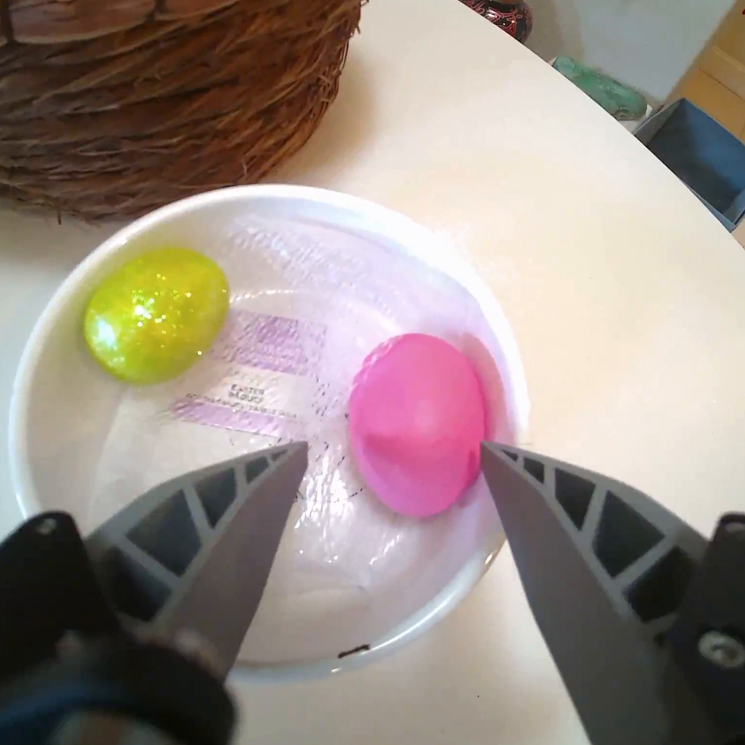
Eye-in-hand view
- Sliding the green egg near <156, 313> straight sideways out of the frame, which way is the longer trip, right or left? Return JSON.
- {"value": "right"}
- Which direction, right or left, in the image should the green egg near <156, 313> be carried to place it onto the pink egg near <414, 403>? Return JSON.
- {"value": "right"}
